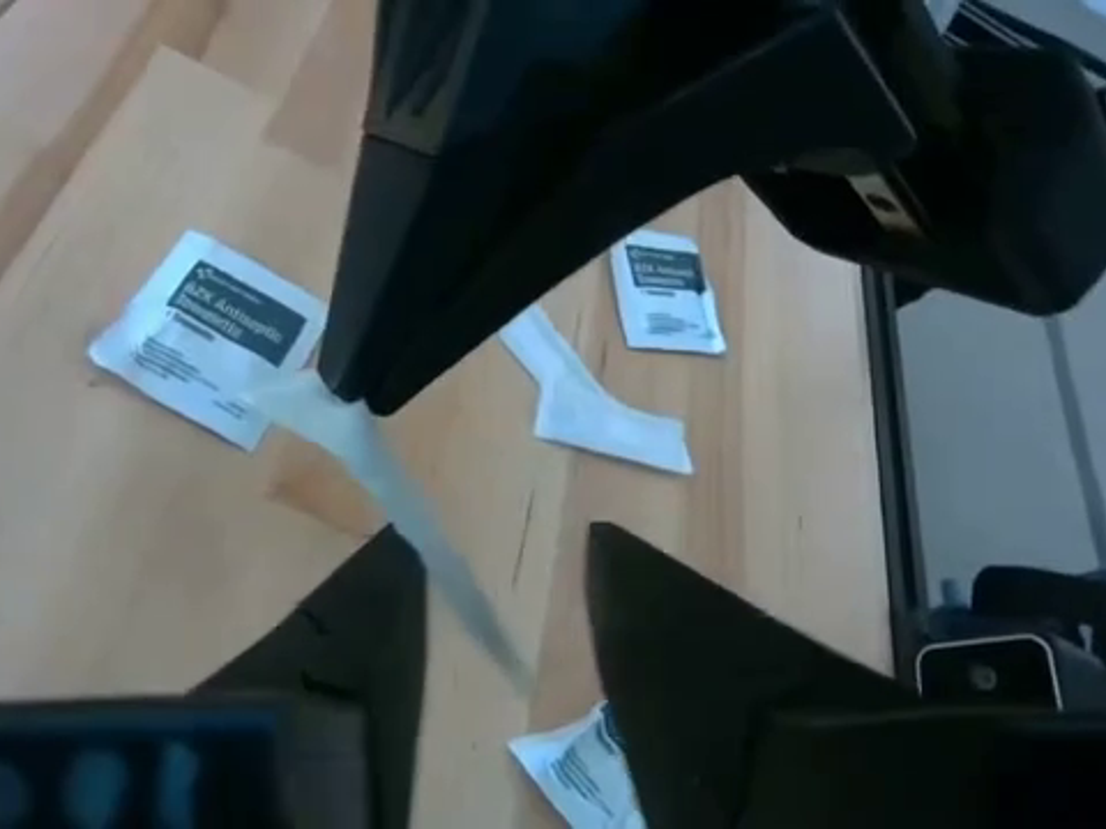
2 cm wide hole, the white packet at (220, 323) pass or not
No.

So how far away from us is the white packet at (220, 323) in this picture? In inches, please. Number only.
8.7

